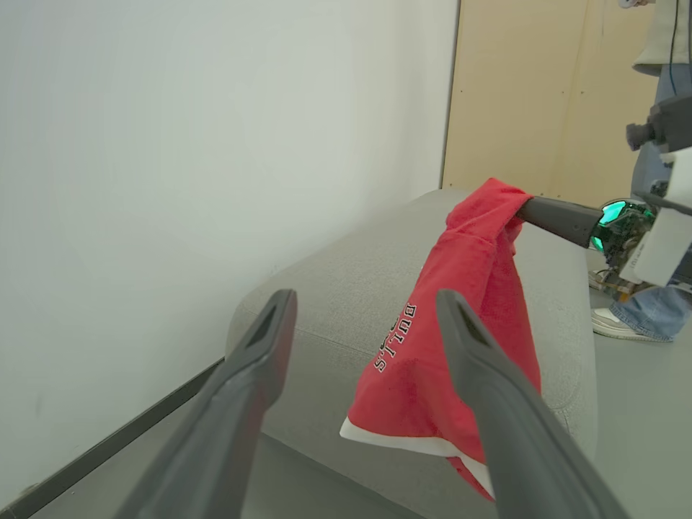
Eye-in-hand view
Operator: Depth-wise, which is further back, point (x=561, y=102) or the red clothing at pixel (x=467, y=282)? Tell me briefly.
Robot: Point (x=561, y=102) is deeper.
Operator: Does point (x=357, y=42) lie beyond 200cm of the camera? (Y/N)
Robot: N
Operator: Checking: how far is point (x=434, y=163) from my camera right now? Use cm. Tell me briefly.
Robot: Point (x=434, y=163) sits about 179.2cm away.
